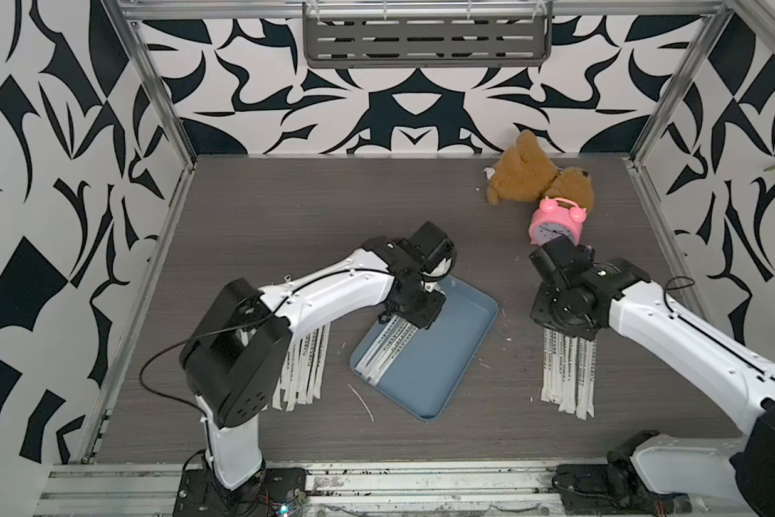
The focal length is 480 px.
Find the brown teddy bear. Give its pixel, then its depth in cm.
(525, 172), 107.6 cm
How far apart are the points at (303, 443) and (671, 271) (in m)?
0.83
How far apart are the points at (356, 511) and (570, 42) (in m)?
0.99
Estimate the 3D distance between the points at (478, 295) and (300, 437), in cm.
41.5
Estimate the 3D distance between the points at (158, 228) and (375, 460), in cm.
74.7
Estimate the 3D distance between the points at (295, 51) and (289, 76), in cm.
6.7
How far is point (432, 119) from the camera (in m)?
1.18
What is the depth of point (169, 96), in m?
1.12
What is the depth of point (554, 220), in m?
0.99
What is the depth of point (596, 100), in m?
1.15
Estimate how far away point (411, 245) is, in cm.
71.0
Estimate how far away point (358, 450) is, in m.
0.80
